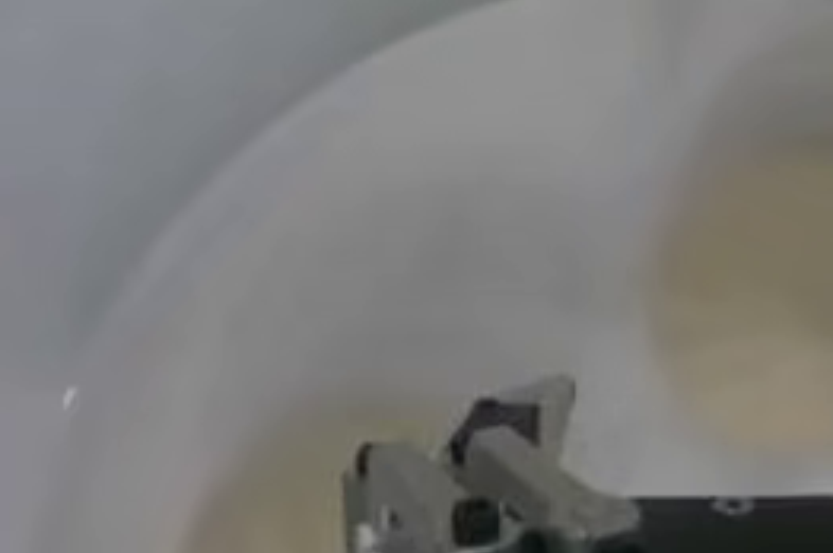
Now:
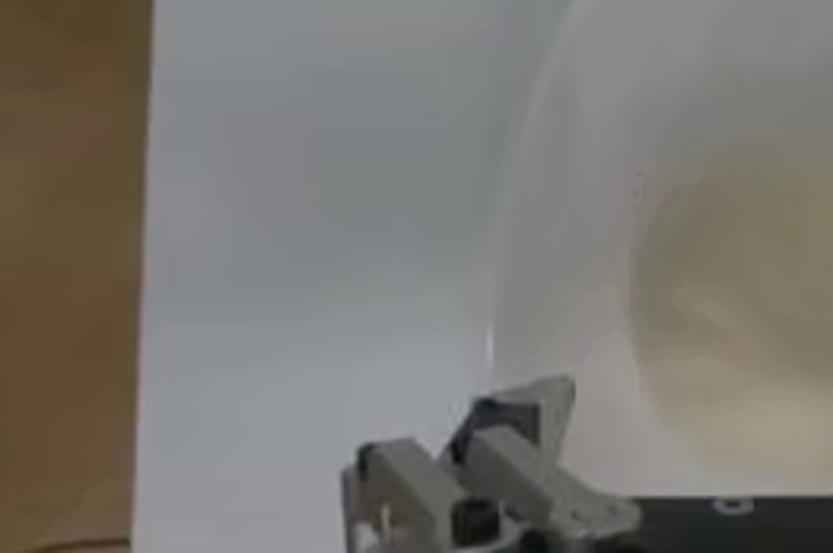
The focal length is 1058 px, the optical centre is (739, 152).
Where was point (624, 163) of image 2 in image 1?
[192, 412]
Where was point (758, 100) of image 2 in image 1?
[340, 352]
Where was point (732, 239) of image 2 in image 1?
[306, 489]
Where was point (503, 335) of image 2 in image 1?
out of view
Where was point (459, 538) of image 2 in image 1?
on the gripper
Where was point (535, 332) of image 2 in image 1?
out of view
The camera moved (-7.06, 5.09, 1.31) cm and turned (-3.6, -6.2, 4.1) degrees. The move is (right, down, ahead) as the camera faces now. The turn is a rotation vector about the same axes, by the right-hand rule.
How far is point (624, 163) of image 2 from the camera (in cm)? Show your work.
Match in image 1: (192, 412)
Lens distortion: small
Corrected for the turn = (192, 412) rotated by (3.6, 6.2, -4.1) degrees = (352, 364)
Parallax in x = 352 − 624 = -272 px
Pixels from centre = 352 − 739 = -387 px
Depth = (focal length × move right − pixels from centre × move ahead) / parallax = (1058 × (-7.06) − (-387) × 1.31) / (-272) = (-7469.48 − (-506.97)) / (-272) = -6962.51 / (-272) = 25.6 cm
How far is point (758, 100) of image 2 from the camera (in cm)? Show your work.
Match in image 1: (340, 352)
Lens distortion: small
Corrected for the turn = (340, 352) rotated by (3.6, 6.2, -4.1) degrees = (482, 301)
Parallax in x = 482 − 758 = -276 px
Pixels from centre = 482 − 739 = -257 px
Depth = (focal length × move right − pixels from centre × move ahead) / parallax = (1058 × (-7.06) − (-257) × 1.31) / (-276) = (-7469.48 − (-336.67)) / (-276) = -7132.81 / (-276) = 25.8 cm
